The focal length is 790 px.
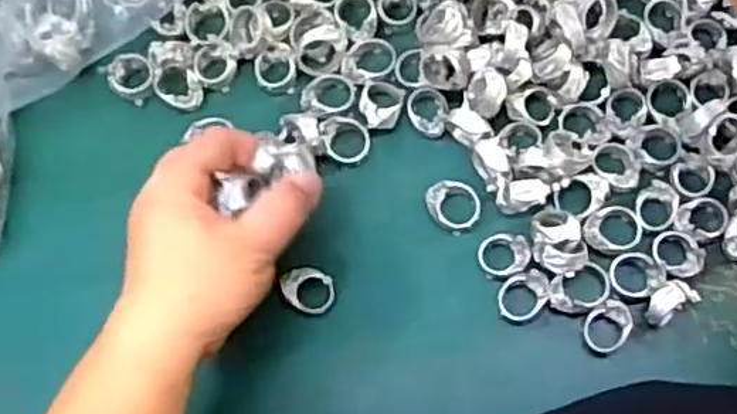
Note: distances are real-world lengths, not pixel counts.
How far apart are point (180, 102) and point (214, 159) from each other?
95 millimetres

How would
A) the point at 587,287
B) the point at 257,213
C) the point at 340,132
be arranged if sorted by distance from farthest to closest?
the point at 340,132 > the point at 587,287 > the point at 257,213

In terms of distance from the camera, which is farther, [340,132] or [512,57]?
[340,132]

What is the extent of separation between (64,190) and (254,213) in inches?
6.17

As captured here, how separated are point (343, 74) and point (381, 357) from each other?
0.16 metres

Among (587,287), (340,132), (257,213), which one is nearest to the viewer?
(257,213)

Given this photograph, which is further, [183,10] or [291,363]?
[183,10]

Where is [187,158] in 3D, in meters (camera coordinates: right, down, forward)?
(-0.082, -0.022, 0.386)

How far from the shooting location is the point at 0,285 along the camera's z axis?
0.48 m

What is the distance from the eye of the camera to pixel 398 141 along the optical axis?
450 mm

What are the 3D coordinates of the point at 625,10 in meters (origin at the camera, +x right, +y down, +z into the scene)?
(0.145, -0.111, 0.436)

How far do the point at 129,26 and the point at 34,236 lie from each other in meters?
0.13

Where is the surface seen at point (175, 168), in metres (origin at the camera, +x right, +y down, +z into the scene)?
(-0.086, -0.017, 0.382)

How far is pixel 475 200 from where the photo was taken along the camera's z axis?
42.3 cm

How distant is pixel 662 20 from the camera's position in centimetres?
44.5

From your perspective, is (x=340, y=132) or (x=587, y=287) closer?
(x=587, y=287)

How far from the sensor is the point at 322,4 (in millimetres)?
471

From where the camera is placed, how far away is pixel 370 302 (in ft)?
1.38

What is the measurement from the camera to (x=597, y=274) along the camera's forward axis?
0.40 meters

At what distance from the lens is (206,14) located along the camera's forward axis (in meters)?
0.49

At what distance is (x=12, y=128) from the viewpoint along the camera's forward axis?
49.2 cm

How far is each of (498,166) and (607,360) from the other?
118mm

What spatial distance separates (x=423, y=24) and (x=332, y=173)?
9.8 cm
